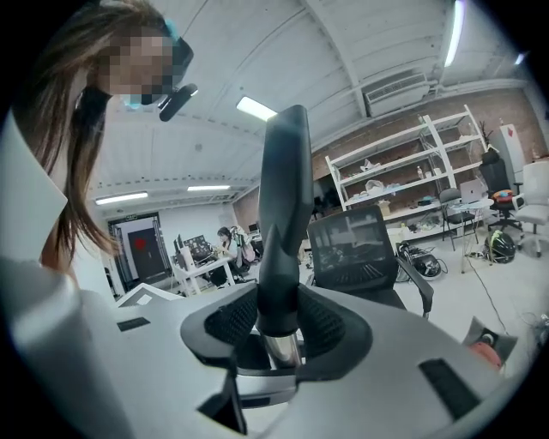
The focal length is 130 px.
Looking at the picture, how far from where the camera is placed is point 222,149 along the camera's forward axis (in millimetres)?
2630

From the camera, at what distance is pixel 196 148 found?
2.240 metres

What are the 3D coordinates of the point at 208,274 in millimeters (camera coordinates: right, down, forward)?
(-1533, 1146, 2572)

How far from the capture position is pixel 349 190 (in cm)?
280.2

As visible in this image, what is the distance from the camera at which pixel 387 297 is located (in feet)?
1.902

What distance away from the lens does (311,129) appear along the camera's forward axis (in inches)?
107.49

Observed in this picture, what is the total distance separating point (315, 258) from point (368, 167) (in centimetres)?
240.7

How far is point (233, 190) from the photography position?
518.9 cm

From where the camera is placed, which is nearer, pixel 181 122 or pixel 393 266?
pixel 393 266

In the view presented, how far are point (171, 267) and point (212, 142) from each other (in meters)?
4.630

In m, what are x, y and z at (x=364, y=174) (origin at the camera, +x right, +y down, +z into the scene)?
(1.579, -0.895, 2.064)

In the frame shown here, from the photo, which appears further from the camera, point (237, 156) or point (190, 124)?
point (237, 156)

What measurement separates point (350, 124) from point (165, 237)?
670.4 cm

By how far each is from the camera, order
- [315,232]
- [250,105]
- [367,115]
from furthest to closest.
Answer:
[367,115] → [250,105] → [315,232]

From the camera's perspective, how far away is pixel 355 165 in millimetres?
2624

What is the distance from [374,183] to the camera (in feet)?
6.787

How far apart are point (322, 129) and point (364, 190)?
187.1cm

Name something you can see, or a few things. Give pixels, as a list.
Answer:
- nozzle (283, 189)
